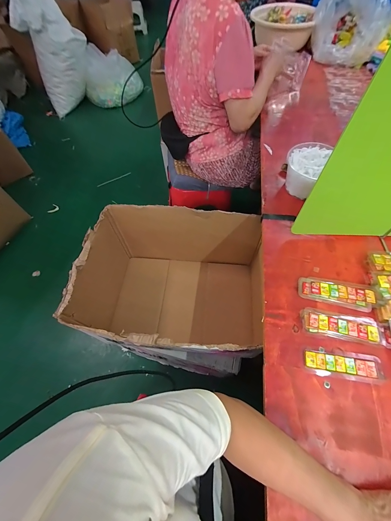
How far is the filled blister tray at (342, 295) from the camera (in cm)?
46.0
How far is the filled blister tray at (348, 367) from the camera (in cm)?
40.7
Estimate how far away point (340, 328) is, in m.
0.417
